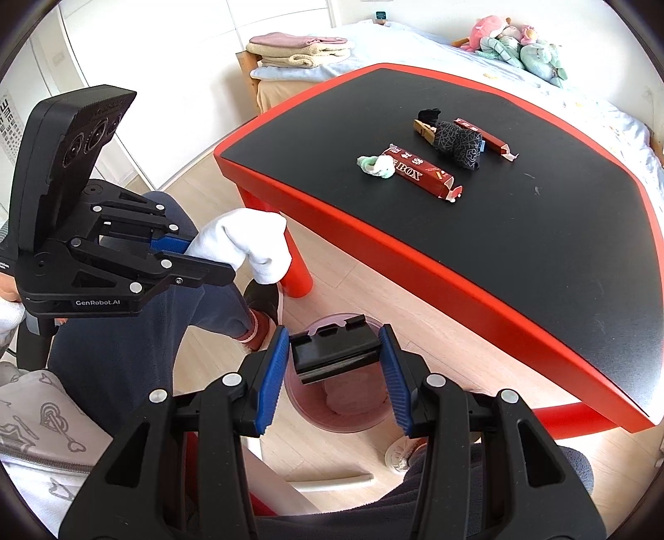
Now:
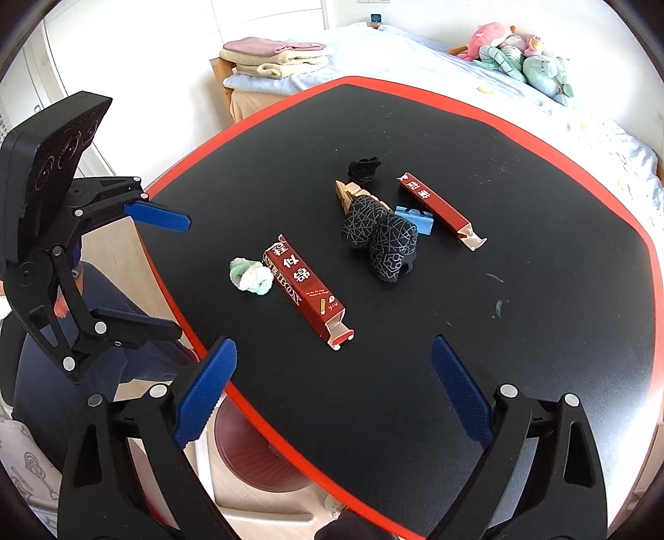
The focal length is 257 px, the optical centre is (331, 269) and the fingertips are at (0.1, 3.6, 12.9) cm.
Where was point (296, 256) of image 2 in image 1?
[408, 153]
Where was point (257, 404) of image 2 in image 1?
[408, 240]
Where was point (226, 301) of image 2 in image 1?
[356, 187]
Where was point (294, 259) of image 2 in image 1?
[408, 154]
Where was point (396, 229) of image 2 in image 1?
[471, 134]
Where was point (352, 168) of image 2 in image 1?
[422, 114]
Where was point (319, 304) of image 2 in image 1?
[436, 174]
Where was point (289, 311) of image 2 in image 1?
[410, 186]
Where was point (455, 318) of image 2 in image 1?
[514, 192]
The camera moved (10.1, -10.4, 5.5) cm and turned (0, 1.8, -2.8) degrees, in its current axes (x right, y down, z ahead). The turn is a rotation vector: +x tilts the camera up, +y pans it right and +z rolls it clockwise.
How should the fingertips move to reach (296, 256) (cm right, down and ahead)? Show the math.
Same point in image 1: (408, 153)
Lens distortion: too large to triangulate
Estimated depth: about 17.9 cm
Right of the camera = (x - centre x) * depth / focal length = (296 - 331) * 17.9 / 257 = -2.4 cm
Down from the camera = (y - centre y) * depth / focal length = (256 - 269) * 17.9 / 257 = -0.9 cm
Offset = (right, down, depth) - fingertips = (-2.4, -0.9, 17.9) - (0.1, 3.6, 12.9) = (-2.5, -4.5, 5.0) cm
Would closing now pinch that exact spot? no
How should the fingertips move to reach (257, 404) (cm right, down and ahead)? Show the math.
Same point in image 1: (408, 240)
Lens distortion: too large to triangulate
Estimated depth: about 14.0 cm
Right of the camera: about -4.6 cm
Down from the camera: about 8.5 cm
Offset = (right, down, depth) - fingertips = (-4.6, 8.5, 14.0) - (0.1, 3.6, 12.9) = (-4.7, 4.9, 1.1) cm
Would closing now pinch that exact spot? no
